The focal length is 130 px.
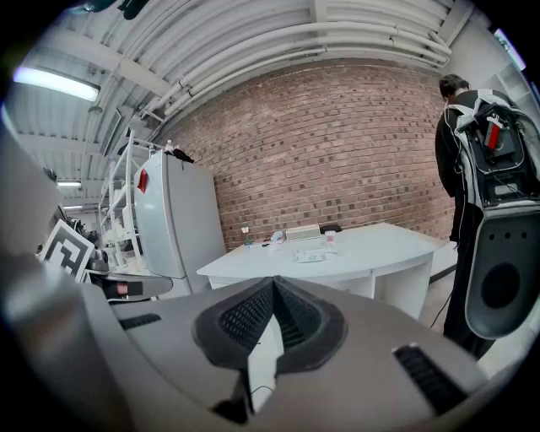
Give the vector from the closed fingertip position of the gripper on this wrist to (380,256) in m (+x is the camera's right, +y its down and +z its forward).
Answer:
(0.408, 0.100, 0.273)

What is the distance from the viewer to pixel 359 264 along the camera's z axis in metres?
0.385

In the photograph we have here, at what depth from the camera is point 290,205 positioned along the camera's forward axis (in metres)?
1.042

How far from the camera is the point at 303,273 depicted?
1.456 feet

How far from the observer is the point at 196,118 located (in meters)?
1.308

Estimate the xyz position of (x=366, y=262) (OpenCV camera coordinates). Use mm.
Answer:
(333, 168, 380)

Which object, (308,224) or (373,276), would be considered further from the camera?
(308,224)

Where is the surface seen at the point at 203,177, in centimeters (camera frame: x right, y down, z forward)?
(-62.0, -34.2, 103.7)

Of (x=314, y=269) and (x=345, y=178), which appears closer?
(x=314, y=269)

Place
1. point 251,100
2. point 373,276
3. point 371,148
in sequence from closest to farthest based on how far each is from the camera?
point 373,276
point 371,148
point 251,100

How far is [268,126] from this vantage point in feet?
3.436

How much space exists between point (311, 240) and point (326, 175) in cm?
52.7

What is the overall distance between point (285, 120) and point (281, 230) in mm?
1002

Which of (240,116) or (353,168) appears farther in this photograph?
(240,116)

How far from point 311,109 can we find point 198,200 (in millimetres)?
1268

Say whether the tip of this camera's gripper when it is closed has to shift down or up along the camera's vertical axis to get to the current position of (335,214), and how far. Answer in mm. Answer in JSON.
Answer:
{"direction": "up", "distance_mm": 61}

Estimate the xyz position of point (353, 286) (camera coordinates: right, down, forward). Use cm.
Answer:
(31.0, 27.1, 40.4)

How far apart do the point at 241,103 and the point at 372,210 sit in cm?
166.1

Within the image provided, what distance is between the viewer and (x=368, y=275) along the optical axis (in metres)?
0.370

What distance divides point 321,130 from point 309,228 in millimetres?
830

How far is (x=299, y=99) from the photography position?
94.8 cm

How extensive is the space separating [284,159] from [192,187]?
78.6 centimetres

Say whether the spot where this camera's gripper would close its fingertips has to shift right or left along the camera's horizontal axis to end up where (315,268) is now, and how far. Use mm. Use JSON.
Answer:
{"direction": "right", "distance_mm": 172}

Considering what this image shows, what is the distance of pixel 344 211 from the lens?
92.8 centimetres

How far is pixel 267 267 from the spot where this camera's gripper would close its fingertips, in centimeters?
48.6

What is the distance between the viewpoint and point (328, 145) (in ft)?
3.028

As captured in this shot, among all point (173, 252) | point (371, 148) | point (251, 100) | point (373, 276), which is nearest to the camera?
point (373, 276)
